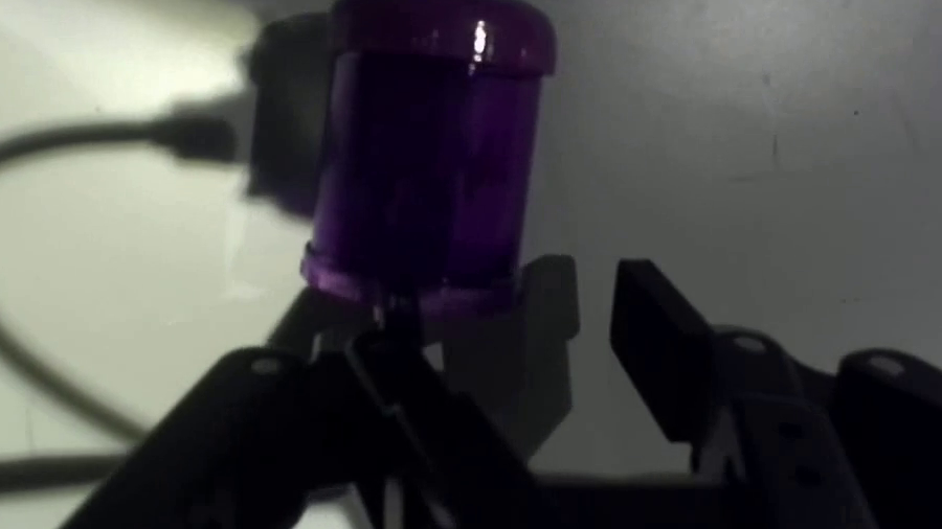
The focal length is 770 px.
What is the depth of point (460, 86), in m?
0.135
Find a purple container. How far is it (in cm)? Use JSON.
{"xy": [444, 48], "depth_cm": 13.3}
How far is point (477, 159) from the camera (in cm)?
14.0
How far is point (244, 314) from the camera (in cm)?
18.7
